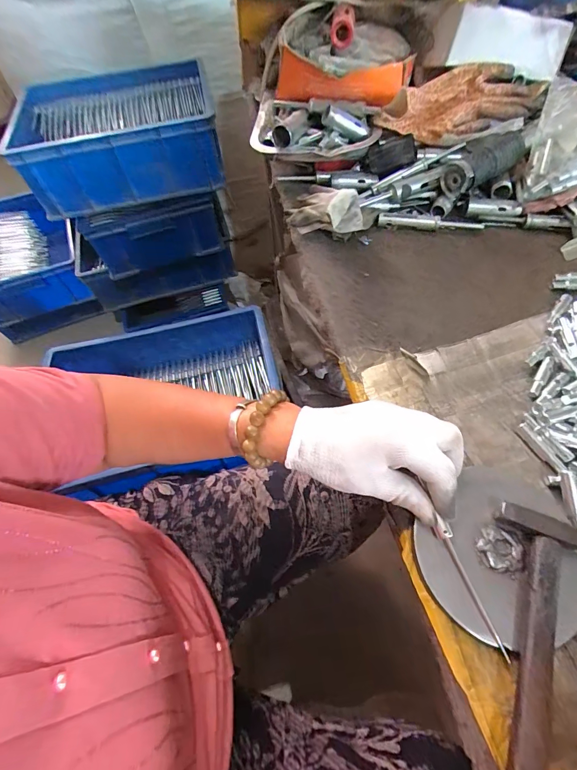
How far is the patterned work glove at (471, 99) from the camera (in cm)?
49.9
